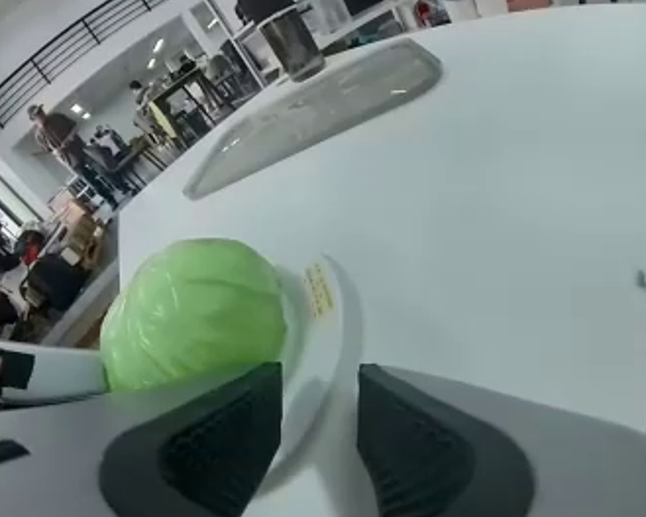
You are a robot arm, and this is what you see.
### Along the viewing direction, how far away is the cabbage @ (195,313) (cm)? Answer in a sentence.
The depth of the cabbage @ (195,313) is 12.3 cm.

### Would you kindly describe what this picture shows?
The picture shows a tilted view of a white table with a round, green, cabbage-like object and a clear, greyish tray-like item on it, with dark gripper fingers in front and people in a large indoor workspace behind.

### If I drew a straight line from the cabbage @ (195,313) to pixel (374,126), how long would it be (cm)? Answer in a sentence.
The real-world distance between the cabbage @ (195,313) and pixel (374,126) is approximately 22.3 cm.

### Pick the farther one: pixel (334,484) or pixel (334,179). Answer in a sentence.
Of pixel (334,484) and pixel (334,179), the more remote from the camera is pixel (334,179).

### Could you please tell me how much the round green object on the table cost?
I'm sorry, but the photo can't tell me its price.

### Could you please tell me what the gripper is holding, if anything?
The gripper doesn't appear to be holding anything, as its jaws are open with nothing gripped between them.

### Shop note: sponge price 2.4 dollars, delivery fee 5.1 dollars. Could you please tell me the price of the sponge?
2.4 dollars.

